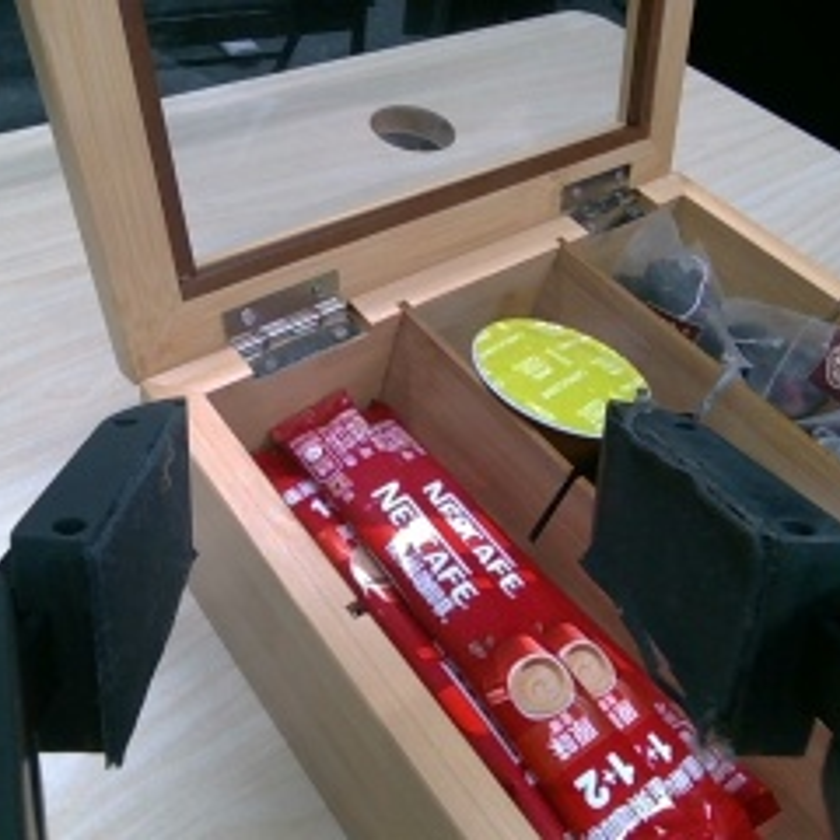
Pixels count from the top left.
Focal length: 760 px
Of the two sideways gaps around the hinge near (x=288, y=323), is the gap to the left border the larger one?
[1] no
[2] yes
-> 1
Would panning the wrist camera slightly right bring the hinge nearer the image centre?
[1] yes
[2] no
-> 2
